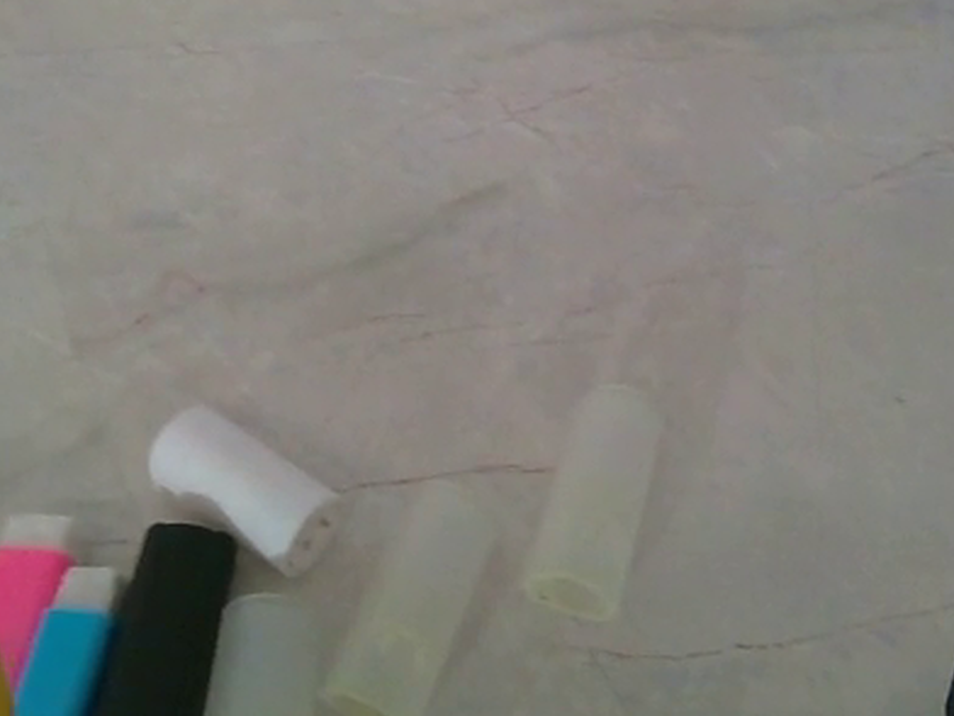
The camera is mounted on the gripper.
If the white cap @ (242, 488) were stacked directly on top of the blue cap @ (52, 707), which way would the white cap @ (242, 488) have to shift sideways in the image: left or right?
left
Would the white cap @ (242, 488) have to shift left in the image to move horizontally toward the pink cap @ (18, 597)?
yes
